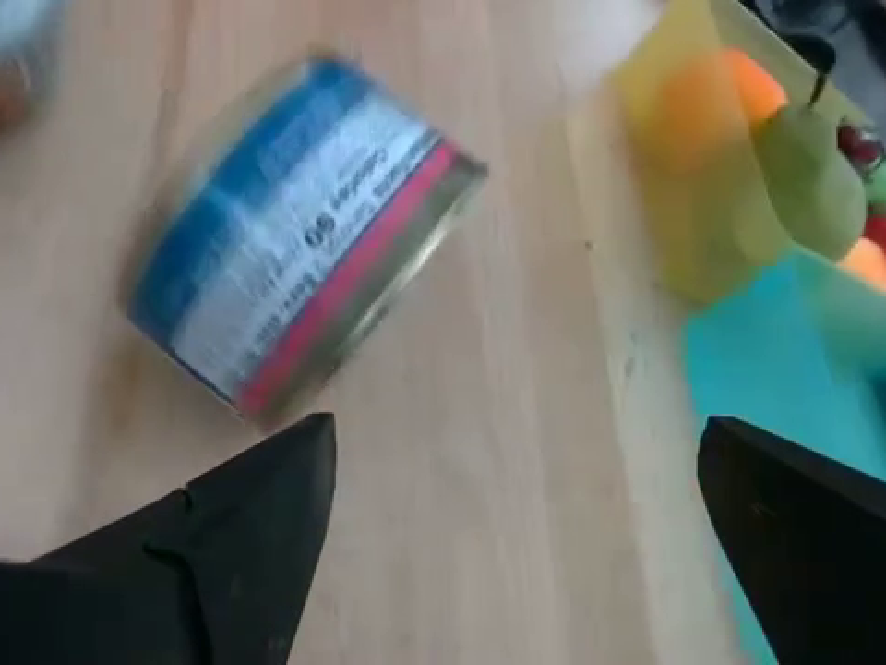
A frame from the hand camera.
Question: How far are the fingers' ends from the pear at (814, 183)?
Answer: Roughly 24.7 centimeters

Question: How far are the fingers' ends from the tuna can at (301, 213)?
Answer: Roughly 5.9 centimeters

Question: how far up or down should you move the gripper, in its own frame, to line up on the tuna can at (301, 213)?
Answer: Up 3.7 centimeters

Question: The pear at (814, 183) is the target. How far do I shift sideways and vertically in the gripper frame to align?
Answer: Right 15.7 centimeters / up 2.4 centimeters

